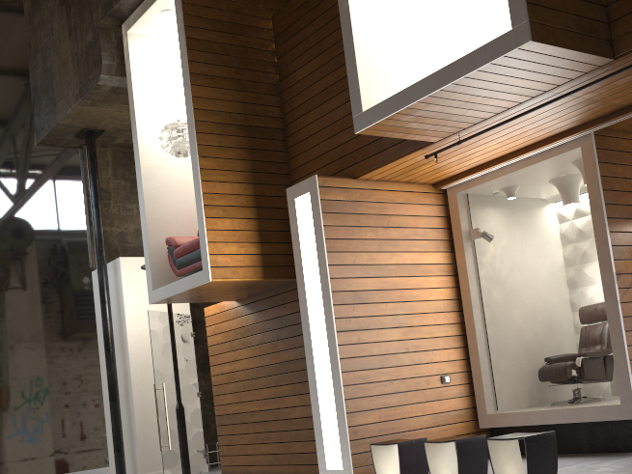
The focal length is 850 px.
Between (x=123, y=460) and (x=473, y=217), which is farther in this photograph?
(x=123, y=460)

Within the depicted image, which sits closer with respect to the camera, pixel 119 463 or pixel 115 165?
pixel 119 463

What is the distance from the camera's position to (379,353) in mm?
8621

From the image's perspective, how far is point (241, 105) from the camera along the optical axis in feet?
32.1

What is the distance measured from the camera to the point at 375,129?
7360 mm

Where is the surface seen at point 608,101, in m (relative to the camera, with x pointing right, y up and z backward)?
(2.50, 1.16, -7.31)

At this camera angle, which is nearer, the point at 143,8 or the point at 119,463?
the point at 143,8

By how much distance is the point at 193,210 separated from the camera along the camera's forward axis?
1082 cm

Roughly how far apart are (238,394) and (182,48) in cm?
429

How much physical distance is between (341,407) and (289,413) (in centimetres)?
179

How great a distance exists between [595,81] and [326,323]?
3476mm

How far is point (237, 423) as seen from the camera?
35.9 feet

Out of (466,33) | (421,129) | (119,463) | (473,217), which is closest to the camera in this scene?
(421,129)

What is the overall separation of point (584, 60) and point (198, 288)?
4932 millimetres

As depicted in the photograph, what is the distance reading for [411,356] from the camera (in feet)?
29.0

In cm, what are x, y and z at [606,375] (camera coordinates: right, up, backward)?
(313, -148, -898)

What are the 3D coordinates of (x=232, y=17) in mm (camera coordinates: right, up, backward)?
(-946, 2476, -9982)

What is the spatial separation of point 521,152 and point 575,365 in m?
2.34

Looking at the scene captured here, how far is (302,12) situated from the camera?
9763 millimetres

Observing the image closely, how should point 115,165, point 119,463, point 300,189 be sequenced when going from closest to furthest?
point 300,189 < point 119,463 < point 115,165

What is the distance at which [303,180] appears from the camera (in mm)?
9720

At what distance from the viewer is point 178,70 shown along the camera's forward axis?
1115 cm

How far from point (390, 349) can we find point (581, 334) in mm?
2416
